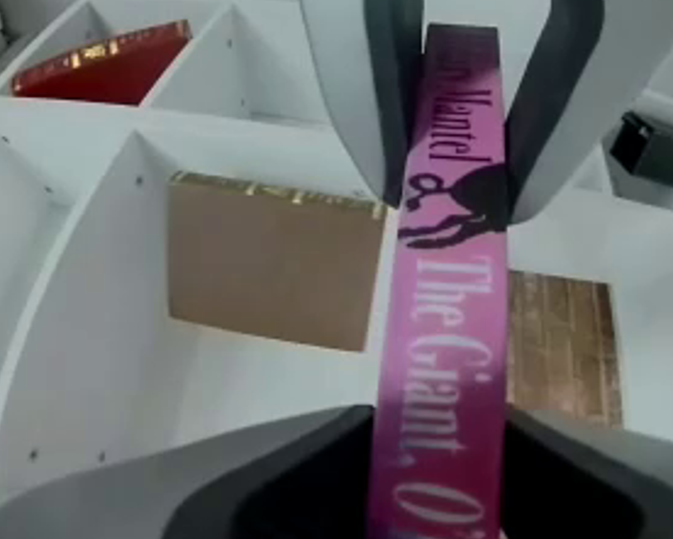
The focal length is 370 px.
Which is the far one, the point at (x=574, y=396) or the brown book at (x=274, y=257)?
The point at (x=574, y=396)
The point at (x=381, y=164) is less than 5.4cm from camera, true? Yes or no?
No
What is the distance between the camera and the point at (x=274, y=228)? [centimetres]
36.8cm
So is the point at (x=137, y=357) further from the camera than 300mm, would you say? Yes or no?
Yes
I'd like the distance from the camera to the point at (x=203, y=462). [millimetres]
65mm
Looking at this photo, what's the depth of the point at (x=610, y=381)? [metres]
0.567m
